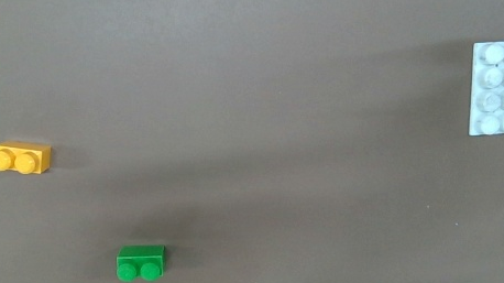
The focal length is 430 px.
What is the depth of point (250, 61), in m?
0.575
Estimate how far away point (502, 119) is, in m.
0.589
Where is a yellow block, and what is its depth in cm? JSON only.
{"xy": [21, 159], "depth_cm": 54.7}
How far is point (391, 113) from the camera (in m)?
0.589
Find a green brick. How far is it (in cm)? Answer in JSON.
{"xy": [142, 263], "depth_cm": 58.7}
